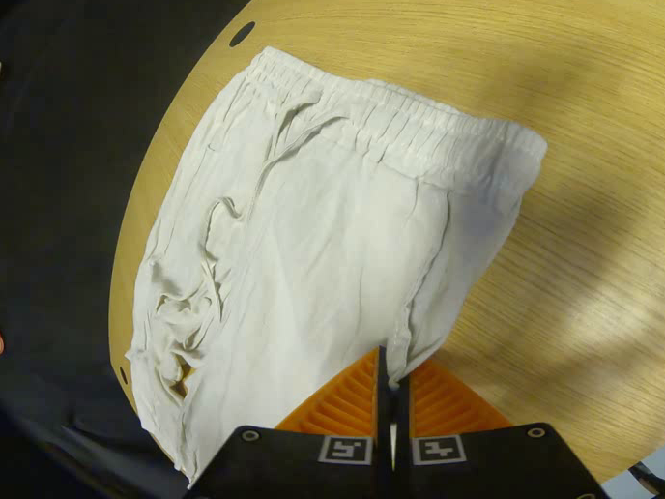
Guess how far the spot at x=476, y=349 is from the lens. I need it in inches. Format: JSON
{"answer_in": 4.8}
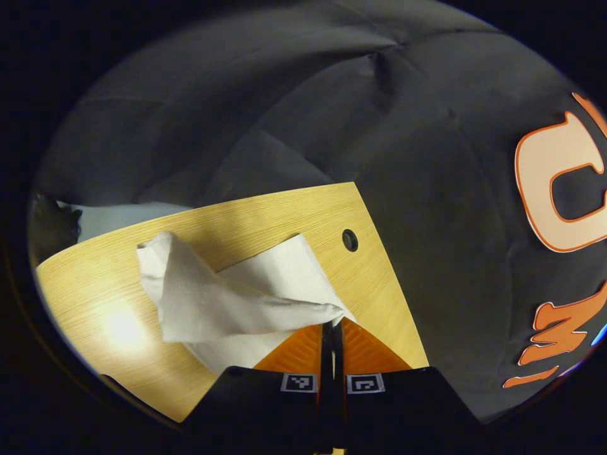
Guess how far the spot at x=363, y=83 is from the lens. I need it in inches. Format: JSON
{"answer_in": 12.2}
